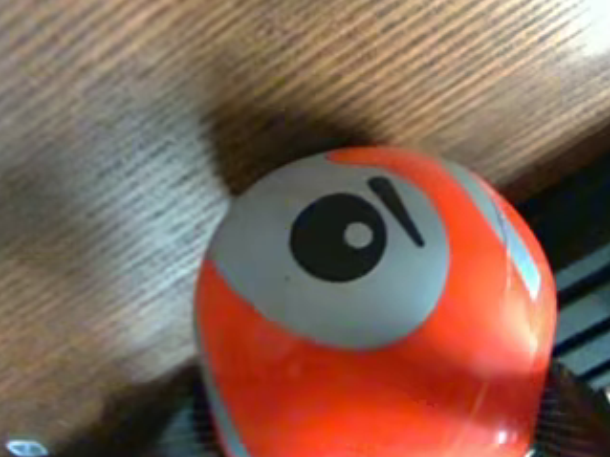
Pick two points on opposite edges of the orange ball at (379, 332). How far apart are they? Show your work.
True span ≈ 5.0 cm
Edge pixels: (197, 332), (551, 332)
Span in pixels = 551 - 197 = 354 px
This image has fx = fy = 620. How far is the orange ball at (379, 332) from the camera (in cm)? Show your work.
Depth = focal length * true span / span in pixels = 620 * 5.0 / 354 = 8.8 cm
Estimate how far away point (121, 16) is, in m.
0.087
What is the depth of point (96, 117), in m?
0.096
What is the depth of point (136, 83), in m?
0.094
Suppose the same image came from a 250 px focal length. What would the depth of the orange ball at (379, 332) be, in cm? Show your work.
Depth = focal length * true span / span in pixels = 250 * 5.0 / 354 = 3.5 cm
